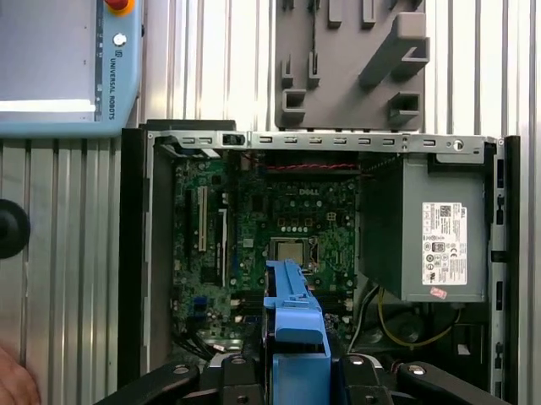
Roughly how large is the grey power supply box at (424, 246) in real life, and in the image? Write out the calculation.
Real size ~ 13.7 cm
Edges: (424, 155), (424, 301)
Apparent size = 301 - 155 = 146 px
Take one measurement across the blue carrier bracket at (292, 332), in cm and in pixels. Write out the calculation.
Real size ~ 2.0 cm
Edges: (274, 334), (324, 330)
Apparent size = sqrt((324 - 274)**2 + (334 - 330)**2) = 50 px
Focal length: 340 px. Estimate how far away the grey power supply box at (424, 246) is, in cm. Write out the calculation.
Depth = focal length * real size / apparent size = 340 * 13.7 / 146 = 31.9 cm
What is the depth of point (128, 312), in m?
0.295
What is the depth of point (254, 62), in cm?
46.8
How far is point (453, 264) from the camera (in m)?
0.312
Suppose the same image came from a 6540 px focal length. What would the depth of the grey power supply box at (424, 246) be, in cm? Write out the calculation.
Depth = focal length * real size / apparent size = 6540 * 13.7 / 146 = 613.7 cm
